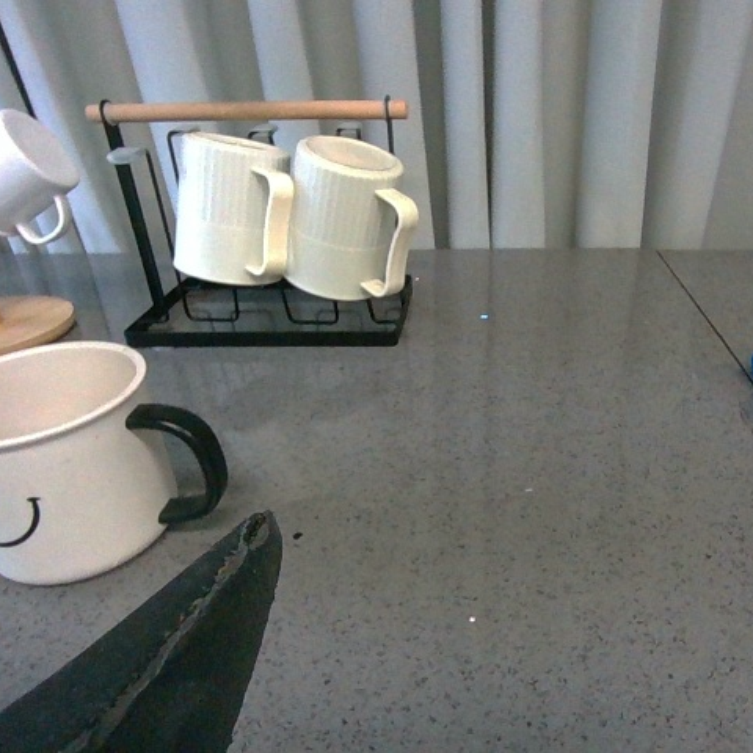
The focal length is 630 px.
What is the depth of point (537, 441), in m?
0.392
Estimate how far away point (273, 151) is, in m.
0.444
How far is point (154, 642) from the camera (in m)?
0.072
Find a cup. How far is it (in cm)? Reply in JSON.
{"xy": [60, 455], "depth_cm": 25.8}
